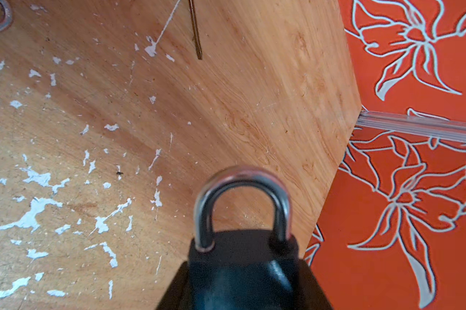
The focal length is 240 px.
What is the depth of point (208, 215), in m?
0.080
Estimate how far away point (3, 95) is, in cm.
16.4
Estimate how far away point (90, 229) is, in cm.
21.8
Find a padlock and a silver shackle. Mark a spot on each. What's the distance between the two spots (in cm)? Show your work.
Padlock: pixel (243, 263), depth ≈ 7.9 cm
Silver shackle: pixel (236, 176), depth ≈ 7.5 cm
Difference across the image ≈ 2.7 cm
Depth difference = 7.9 − 7.5 = 0.4 cm
Total distance = √(difference across the image² + depth difference²) = √(2.7² + 0.4²) = 2.7 cm
